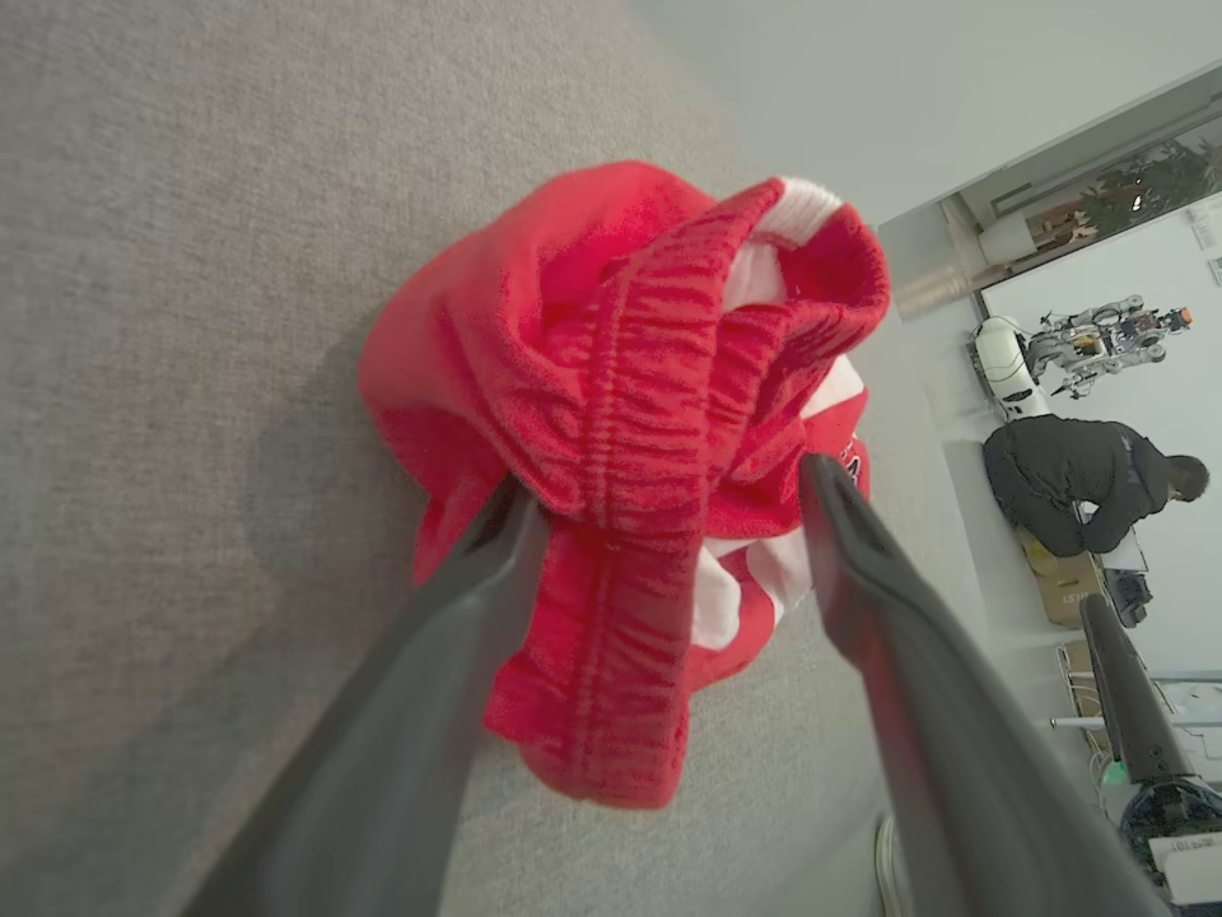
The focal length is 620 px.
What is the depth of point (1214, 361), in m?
2.785
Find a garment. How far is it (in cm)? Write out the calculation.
Location: (1062, 462)
Endpoints: (1071, 420), (1086, 549)
Span in the image = sqrt((1086 - 1071)^2 + (549 - 420)^2) = 130 px
Physical span ≈ 49.1 cm
Depth = focal length * physical span / span in the image = 620 * 49.1 / 130 = 234.2 cm
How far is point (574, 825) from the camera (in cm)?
16.1
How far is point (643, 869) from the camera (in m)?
0.177
